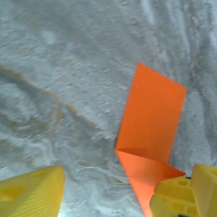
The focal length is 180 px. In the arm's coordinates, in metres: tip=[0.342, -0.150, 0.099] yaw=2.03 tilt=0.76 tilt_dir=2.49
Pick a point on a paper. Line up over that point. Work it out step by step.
Paper: at (152, 114)
Where the gripper would land: (65, 138)
Error right in the image ≈ 0.109 m
Error up in the image ≈ 0.009 m
Image right, in the arm's axes = (cos(yaw), sin(yaw)) = (cos(2.03), sin(2.03)) = (-0.443, 0.896)
Image up, in the arm's axes = (-sin(yaw), cos(yaw)) = (-0.896, -0.443)
Move = error right × image right + error up × image up = 0.109 × (-0.443, 0.896) + 0.009 × (-0.896, -0.443) = (-0.056, 0.094) m
Target = tip + move = (0.342, -0.150) + (-0.056, 0.094) = (0.286, -0.056) m
Distance to move = √((-0.056)² + 0.094²) = 0.109 m
Lined up before moving (within 0.02 m)? 0.109 ≥ 0.02, so no
